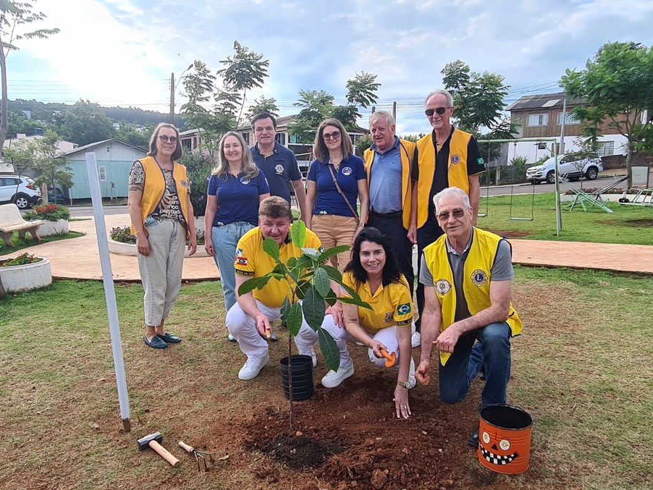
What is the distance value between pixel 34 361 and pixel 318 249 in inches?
93.0

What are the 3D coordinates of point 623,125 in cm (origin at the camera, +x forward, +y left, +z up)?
(2639, -1690, 680)

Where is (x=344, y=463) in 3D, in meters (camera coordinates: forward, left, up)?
(2.06, -0.08, -0.98)

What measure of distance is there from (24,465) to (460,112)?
2059 cm

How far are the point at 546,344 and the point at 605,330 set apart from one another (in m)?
0.63

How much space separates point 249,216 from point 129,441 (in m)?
1.81

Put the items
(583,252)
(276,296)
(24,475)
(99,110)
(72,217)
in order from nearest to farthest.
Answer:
1. (24,475)
2. (276,296)
3. (583,252)
4. (72,217)
5. (99,110)

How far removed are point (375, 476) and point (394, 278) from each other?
3.66 feet

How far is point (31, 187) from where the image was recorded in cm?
2029

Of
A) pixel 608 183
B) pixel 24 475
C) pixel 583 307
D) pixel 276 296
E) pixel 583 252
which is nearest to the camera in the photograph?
pixel 24 475

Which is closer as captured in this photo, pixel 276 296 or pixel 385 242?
pixel 385 242

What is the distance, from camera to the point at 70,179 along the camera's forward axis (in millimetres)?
22757

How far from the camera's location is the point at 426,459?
2.11 meters

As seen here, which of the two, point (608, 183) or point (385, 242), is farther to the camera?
point (608, 183)

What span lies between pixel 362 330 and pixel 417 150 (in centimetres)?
147

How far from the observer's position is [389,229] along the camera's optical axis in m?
3.48

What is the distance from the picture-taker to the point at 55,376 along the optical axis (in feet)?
10.3

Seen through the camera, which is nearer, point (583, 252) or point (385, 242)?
point (385, 242)

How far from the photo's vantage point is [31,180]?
2061 cm

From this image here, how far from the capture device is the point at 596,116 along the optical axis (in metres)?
13.9

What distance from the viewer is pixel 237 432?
241 cm

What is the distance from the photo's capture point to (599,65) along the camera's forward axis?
13272 mm

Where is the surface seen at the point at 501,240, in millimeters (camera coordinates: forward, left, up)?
(2440, -923, 23)
